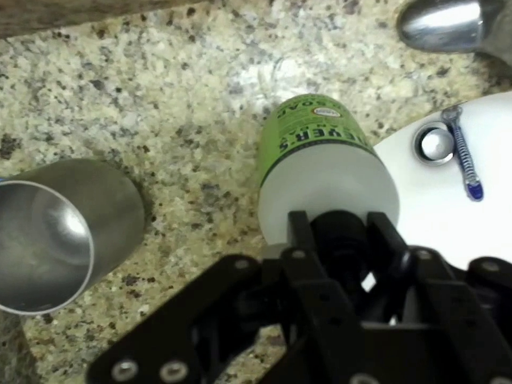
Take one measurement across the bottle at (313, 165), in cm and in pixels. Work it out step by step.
Actual size: about 5.6 cm
Edges: (259, 174), (377, 155)
Apparent size = sqrt((377 - 259)^2 + (174 - 155)^2) = 120 px
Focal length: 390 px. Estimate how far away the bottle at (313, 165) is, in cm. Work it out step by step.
Distance = focal length * actual size / apparent size = 390 * 5.6 / 120 = 18.2 cm
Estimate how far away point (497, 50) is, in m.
0.284
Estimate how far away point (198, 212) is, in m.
0.328
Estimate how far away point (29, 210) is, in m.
0.267
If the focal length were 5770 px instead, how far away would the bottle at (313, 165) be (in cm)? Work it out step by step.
Distance = focal length * actual size / apparent size = 5770 * 5.6 / 120 = 269.3 cm
